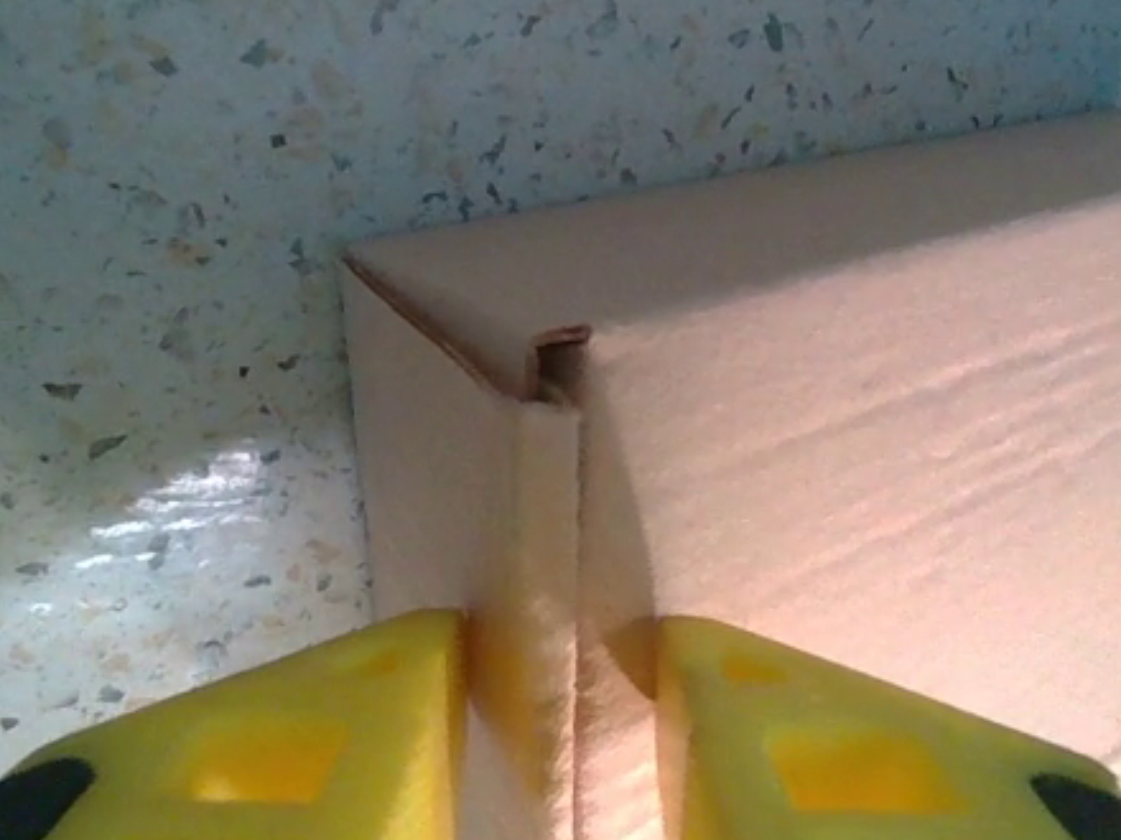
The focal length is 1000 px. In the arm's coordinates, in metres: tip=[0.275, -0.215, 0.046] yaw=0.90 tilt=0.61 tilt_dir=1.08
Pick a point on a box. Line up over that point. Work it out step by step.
Box: at (926, 408)
Where the gripper would land: (558, 668)
Gap right in the image ≈ 0.043 m
Gap up in the image ≈ 0.017 m
Image right, in the arm's axes = (cos(yaw), sin(yaw)) = (cos(0.90), sin(0.90)) = (0.622, 0.783)
Image up, in the arm's axes = (-sin(yaw), cos(yaw)) = (-0.783, 0.622)
Move = gap right * image right + gap up * image up = 0.043 * (0.622, 0.783) + 0.017 * (-0.783, 0.622) = (0.013, 0.044) m
Target = tip + move = (0.275, -0.215) + (0.013, 0.044) = (0.288, -0.171) m
Length of the move = sqrt(0.013^2 + 0.044^2) = 0.046 m
Lined up before moving (within 0.02 m)? 0.046 >= 0.02, so no
